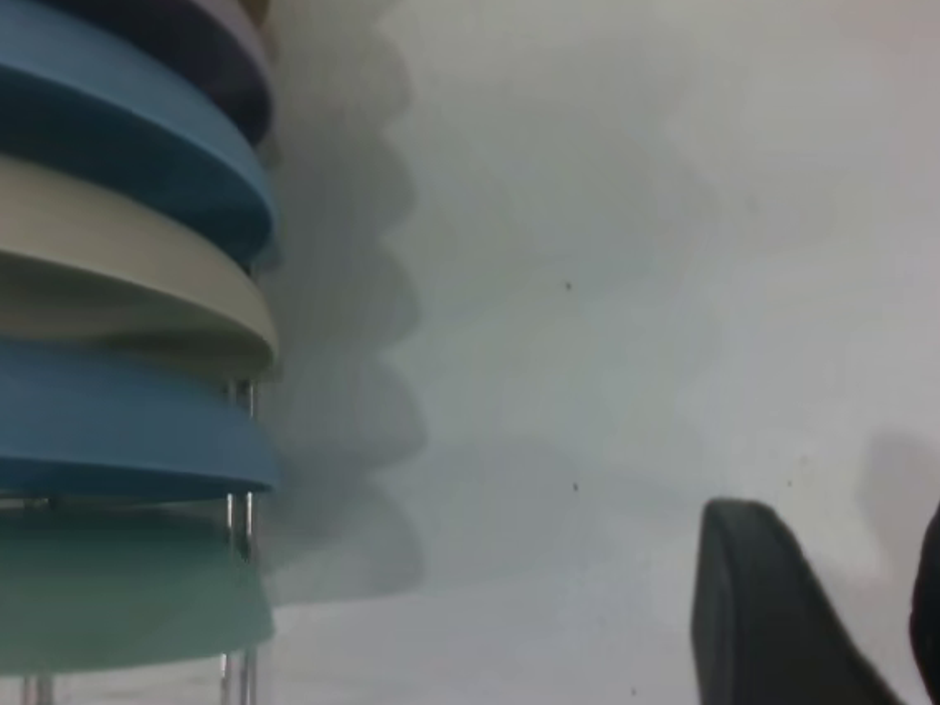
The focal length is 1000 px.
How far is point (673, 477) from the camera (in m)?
0.29
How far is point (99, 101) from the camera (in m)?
0.21
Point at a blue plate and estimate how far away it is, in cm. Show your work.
Pixel: (28, 418)
Opposite edges: (91, 494), (103, 356)
Apparent size = sqrt((103 - 91)^2 + (494 - 356)^2) = 139 px
Actual size ≈ 2.9 cm
Distance = focal length * actual size / apparent size = 1000 * 2.9 / 139 = 20.9 cm
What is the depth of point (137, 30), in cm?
24.3
